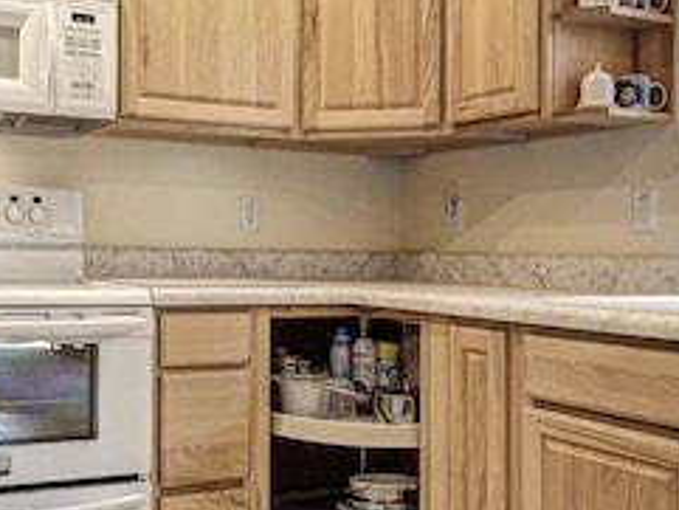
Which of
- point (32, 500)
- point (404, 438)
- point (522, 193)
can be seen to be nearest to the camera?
point (32, 500)

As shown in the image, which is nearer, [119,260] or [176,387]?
[176,387]

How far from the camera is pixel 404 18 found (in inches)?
107

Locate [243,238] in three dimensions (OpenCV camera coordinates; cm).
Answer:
(-34, -6, 302)

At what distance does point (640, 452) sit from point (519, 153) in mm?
1321

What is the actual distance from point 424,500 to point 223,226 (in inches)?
45.2

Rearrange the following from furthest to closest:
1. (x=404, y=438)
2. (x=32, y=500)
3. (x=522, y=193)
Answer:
(x=522, y=193) > (x=404, y=438) > (x=32, y=500)

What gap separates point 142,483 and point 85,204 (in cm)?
95

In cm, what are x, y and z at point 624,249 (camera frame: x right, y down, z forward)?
(76, -2, 257)

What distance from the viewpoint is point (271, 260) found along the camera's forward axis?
3.06 metres

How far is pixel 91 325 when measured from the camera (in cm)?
205

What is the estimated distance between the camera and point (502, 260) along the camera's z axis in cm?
291

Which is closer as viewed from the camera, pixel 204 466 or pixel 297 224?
pixel 204 466

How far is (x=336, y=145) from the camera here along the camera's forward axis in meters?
2.91

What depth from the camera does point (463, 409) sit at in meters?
2.17

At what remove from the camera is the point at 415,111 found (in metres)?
2.71

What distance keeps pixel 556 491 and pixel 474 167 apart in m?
1.37

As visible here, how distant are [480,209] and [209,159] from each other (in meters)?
0.92

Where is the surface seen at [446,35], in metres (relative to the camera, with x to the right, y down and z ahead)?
(0.30, -0.65, 2.66)

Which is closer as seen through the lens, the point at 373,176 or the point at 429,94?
the point at 429,94

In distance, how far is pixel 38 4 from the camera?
2.23m

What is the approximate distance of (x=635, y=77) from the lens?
2.42 m

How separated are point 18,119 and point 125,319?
0.70m
